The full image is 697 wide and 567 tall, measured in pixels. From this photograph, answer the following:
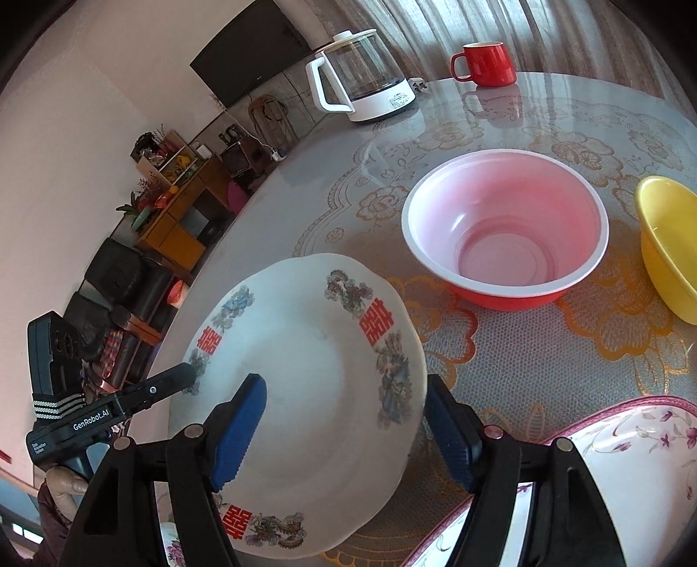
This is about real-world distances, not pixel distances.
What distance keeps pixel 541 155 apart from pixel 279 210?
330 millimetres

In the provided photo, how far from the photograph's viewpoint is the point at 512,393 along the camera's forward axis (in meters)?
0.117

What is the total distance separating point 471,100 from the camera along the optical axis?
30.7cm

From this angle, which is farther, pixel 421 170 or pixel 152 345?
pixel 152 345

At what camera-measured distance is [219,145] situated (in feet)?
7.135

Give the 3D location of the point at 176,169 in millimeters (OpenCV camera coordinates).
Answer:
(-1873, -1527, 2321)

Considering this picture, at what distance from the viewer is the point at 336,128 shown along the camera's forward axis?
479 mm

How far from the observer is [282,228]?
12.86 inches

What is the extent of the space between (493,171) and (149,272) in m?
2.752

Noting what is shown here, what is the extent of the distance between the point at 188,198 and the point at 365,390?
2.855m

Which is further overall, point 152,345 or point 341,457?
point 152,345

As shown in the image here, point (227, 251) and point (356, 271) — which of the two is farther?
point (227, 251)

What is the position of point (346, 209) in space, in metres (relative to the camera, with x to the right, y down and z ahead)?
(0.005, -0.103, 0.279)

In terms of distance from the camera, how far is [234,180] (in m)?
2.354

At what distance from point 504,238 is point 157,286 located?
254.7 centimetres

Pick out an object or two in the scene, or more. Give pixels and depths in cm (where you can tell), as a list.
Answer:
- yellow bowl (671, 249)
- red mug (486, 63)
- white plate (314, 393): 16.2 cm
- floral plate (610, 458)
- white kettle (362, 79): 34.3 cm
- red bowl (505, 236): 16.1 cm

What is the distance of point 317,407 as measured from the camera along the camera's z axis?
0.155 meters

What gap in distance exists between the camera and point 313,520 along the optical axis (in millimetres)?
95
